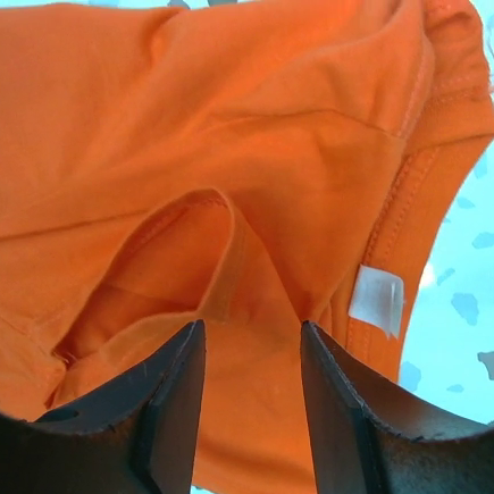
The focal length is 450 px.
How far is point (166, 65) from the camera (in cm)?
17.6
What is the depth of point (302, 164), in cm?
18.2
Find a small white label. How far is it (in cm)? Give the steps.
Pixel: (376, 306)
Opposite edges: (373, 324), (386, 271)
Size in pixels = √((386 - 373)² + (324 - 271)²) = 55 px
Real size ≈ 2.5 cm
Depth = focal length · real size / size in pixels = 450 · 2.5 / 55 = 20.5 cm
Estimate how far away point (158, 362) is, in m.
0.105
